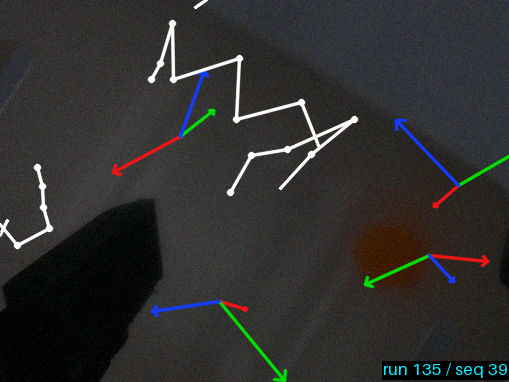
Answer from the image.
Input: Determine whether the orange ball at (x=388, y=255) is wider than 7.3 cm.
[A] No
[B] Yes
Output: [A]
